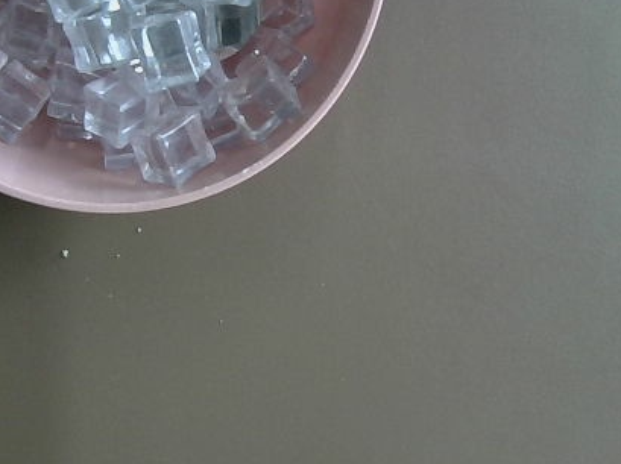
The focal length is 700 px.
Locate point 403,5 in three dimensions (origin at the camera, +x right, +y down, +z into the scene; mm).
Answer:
(46, -114, 349)

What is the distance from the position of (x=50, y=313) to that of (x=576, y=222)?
27.5 centimetres

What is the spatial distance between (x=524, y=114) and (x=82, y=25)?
8.98 inches

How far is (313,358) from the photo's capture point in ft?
1.207

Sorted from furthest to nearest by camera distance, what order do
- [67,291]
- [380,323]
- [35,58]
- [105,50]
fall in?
[380,323], [67,291], [35,58], [105,50]

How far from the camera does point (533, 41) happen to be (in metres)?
0.363

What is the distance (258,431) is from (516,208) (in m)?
0.178

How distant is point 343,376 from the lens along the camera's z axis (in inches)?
14.64

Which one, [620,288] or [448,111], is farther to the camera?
[620,288]

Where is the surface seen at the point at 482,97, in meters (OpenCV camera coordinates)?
(0.088, -0.069, 0.363)

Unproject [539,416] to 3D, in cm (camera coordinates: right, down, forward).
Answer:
(12.3, 9.9, 39.3)

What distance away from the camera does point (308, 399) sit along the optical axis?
370 mm

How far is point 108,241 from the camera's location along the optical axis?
342 millimetres

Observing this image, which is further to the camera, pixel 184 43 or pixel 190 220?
pixel 190 220

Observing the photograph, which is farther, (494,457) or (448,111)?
(494,457)

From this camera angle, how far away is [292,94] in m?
0.271

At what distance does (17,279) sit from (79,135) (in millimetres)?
88

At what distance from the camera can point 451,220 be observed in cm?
37.0

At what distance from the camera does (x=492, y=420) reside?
1.275 feet

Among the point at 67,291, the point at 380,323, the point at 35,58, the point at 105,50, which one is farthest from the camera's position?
the point at 380,323

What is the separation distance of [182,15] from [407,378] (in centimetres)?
22.4

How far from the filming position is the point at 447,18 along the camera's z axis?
35.4 cm
